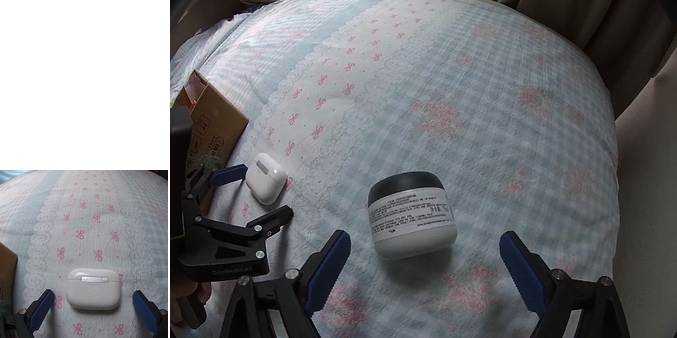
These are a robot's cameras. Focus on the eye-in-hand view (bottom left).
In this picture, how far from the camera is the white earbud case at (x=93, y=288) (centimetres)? Roughly 9.7 cm.
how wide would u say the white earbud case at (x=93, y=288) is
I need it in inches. It measures about 2.2 in.
